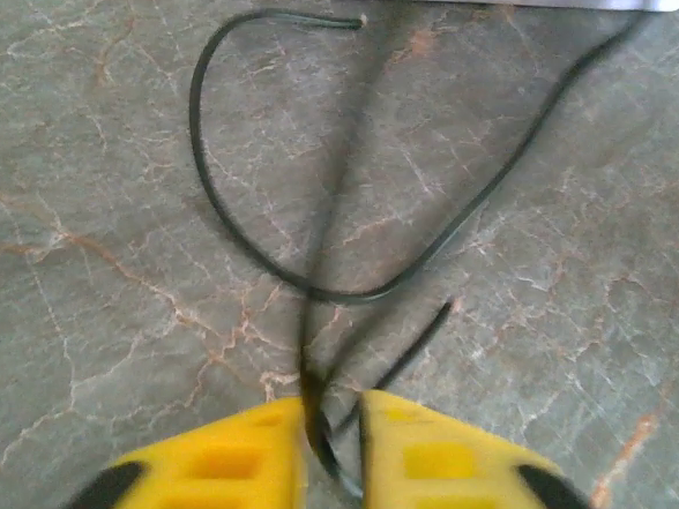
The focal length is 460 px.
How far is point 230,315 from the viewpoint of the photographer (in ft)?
0.399

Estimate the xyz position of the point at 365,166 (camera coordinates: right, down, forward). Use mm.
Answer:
(9, -30, 156)

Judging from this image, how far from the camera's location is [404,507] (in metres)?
0.055

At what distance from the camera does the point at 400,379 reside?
0.435 ft

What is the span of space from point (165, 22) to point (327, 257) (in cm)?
9.6

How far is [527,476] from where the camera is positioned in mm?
61

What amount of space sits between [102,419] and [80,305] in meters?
0.028

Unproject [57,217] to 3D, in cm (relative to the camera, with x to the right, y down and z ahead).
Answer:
(-7.3, -1.0, 11.4)

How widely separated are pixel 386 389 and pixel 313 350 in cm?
2.4

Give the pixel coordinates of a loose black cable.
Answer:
(358, 300)

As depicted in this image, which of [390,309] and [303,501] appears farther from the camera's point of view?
[390,309]

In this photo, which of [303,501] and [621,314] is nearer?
[303,501]

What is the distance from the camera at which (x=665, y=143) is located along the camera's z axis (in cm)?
22.7

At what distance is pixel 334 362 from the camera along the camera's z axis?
12.7cm

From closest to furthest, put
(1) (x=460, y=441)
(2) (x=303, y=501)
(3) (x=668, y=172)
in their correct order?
(1) (x=460, y=441) < (2) (x=303, y=501) < (3) (x=668, y=172)

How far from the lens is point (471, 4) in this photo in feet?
0.695

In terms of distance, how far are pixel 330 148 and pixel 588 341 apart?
11.3 cm

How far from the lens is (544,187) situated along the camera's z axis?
0.184 metres
